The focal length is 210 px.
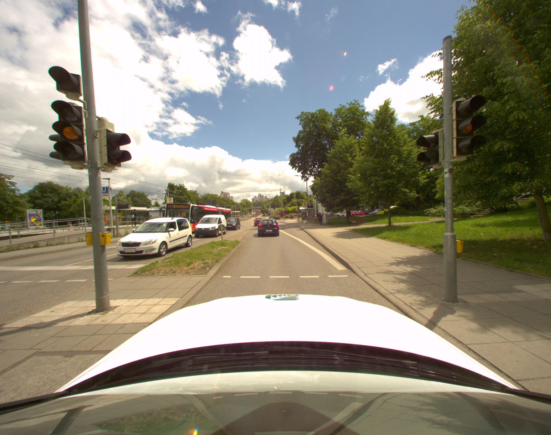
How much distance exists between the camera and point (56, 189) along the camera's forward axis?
55157mm

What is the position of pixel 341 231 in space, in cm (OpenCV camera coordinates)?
(478, 116, 1599)

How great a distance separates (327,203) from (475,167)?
57.3ft

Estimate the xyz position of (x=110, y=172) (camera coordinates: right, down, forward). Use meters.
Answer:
(-2.96, -0.76, 3.60)

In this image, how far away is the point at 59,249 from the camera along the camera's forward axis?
10.3 meters

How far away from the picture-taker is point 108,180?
16.8 metres

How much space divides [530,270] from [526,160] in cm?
350

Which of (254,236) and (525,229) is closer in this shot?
(525,229)

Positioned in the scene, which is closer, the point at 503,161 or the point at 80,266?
the point at 503,161

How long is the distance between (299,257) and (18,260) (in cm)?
1107

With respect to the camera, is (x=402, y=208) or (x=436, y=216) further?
(x=402, y=208)

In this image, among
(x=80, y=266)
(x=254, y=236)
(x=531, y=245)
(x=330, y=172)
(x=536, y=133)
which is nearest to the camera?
(x=536, y=133)

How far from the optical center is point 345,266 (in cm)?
618

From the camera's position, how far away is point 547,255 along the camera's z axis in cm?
497

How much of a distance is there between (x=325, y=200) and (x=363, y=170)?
900 cm

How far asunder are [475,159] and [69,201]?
7212 cm

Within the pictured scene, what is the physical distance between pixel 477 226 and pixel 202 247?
13.0m

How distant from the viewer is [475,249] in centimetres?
636

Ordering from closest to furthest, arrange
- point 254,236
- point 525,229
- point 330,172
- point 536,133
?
point 536,133
point 525,229
point 254,236
point 330,172

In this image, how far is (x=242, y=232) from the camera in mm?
21106

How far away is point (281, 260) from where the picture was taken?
7.27m

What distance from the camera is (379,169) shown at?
13.7 meters

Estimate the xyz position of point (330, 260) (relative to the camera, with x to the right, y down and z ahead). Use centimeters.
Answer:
(175, 150, 708)
